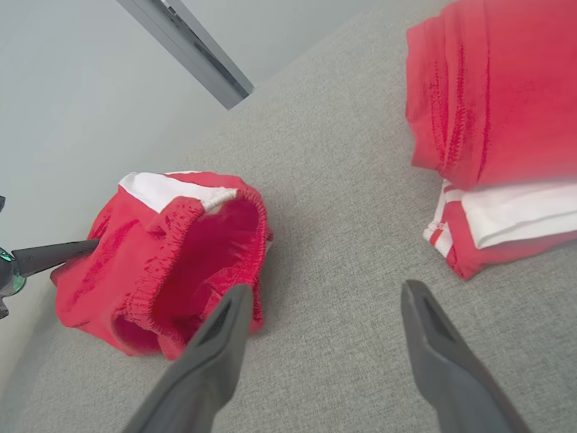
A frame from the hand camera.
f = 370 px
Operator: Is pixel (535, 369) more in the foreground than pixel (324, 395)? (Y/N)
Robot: Y
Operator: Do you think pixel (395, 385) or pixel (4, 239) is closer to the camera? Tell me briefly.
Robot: It looks like pixel (395, 385) is nearer.
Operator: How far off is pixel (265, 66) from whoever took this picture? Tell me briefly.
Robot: Around 68.7 centimeters.
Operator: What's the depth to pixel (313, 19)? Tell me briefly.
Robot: The depth is 63.8 centimeters.
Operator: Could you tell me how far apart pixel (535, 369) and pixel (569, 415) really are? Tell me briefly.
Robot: Estimated: 2.1 centimeters.
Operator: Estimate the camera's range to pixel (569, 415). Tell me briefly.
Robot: 12.7 centimeters from the camera.
